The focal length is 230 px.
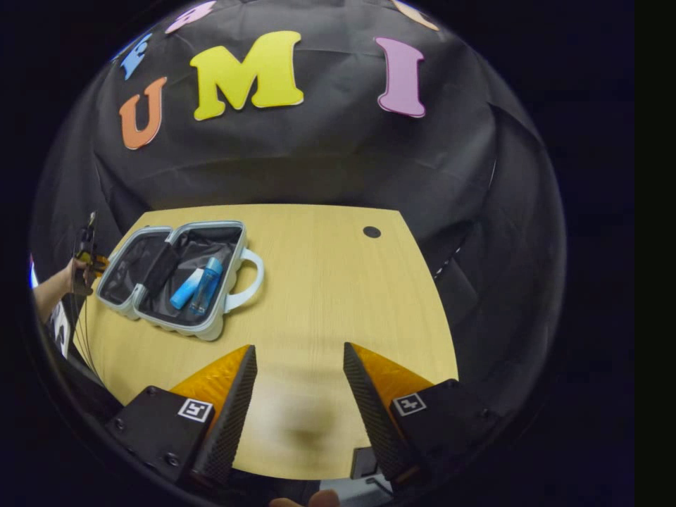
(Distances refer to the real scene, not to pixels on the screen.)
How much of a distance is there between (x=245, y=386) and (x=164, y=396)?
50 millimetres

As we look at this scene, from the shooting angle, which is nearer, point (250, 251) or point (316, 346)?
point (316, 346)

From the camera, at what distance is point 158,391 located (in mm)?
55

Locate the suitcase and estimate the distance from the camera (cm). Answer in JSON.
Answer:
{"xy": [177, 282], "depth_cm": 41.7}

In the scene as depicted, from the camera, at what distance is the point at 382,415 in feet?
0.229

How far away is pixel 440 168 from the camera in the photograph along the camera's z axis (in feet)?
2.052

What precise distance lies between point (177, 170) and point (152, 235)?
28.8 cm

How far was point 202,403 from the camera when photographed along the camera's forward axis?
58 millimetres

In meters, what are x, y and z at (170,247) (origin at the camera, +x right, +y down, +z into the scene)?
(-0.397, -0.019, 0.427)

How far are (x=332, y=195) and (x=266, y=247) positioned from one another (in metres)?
0.302

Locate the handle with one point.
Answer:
(248, 280)

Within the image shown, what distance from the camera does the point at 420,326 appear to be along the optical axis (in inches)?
16.07

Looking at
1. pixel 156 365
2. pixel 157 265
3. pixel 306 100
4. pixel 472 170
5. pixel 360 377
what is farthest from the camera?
pixel 472 170

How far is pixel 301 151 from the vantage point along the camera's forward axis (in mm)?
583

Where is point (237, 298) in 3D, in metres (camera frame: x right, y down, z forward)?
(-0.187, 0.098, 0.383)

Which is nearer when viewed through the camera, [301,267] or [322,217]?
[301,267]

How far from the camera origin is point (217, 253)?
0.492 metres

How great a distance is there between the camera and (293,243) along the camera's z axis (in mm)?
556

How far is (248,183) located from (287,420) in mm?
718
